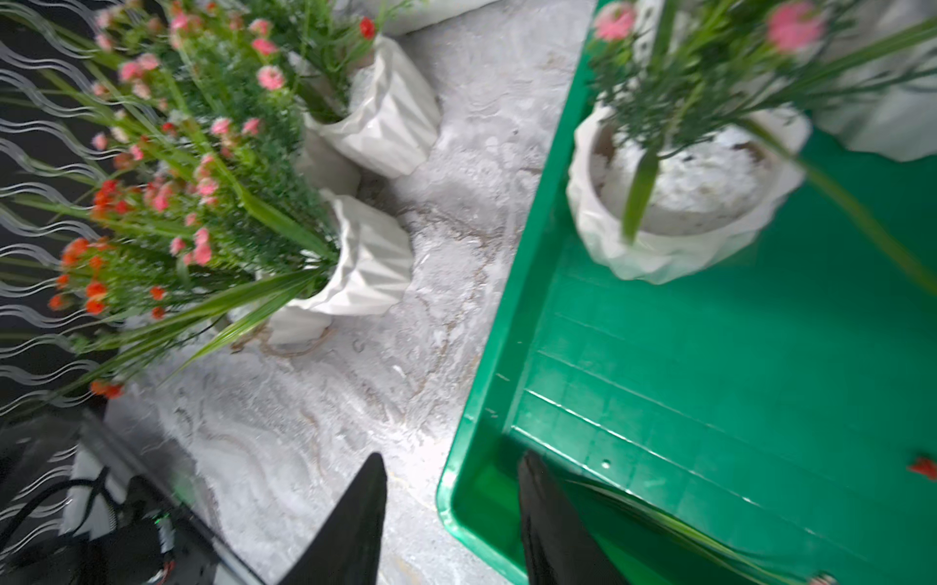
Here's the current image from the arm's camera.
(1) How far are the tips of the gripper jaws from the potted gypsophila at (710, 76), in cm? No need to be exact. Return JSON.
Solution: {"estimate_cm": 13}
